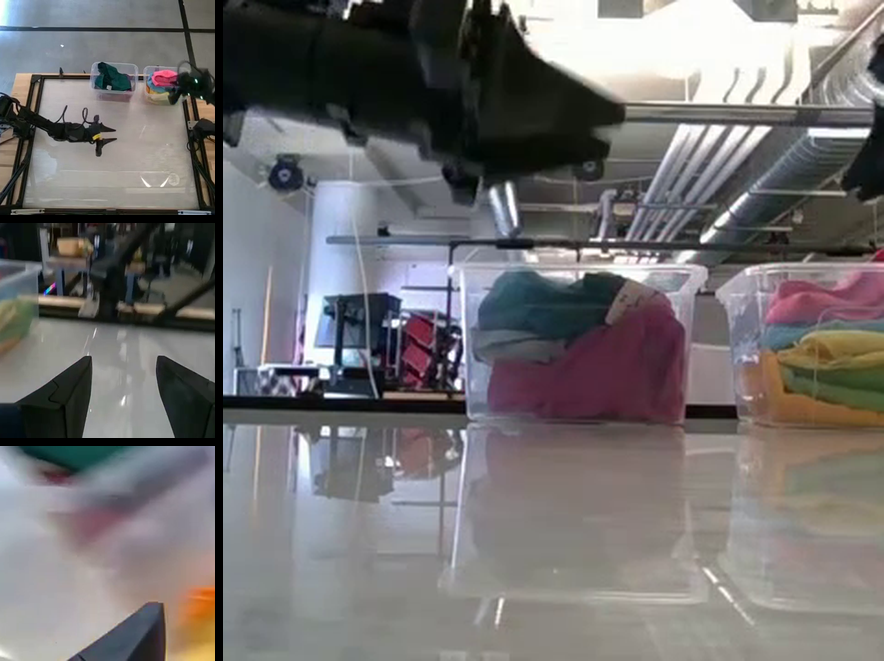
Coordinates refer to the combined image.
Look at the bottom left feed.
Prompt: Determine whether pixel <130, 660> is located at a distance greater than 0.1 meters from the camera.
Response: No.

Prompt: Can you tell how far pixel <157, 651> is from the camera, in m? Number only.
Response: 0.094

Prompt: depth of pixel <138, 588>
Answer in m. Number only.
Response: 0.373

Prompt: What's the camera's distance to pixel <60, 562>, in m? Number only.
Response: 0.403

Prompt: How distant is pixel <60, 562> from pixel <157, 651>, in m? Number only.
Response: 0.313

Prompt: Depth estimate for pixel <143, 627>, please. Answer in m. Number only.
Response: 0.090

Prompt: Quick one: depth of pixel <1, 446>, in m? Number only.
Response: 0.498

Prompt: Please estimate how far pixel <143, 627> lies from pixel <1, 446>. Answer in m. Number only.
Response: 0.446

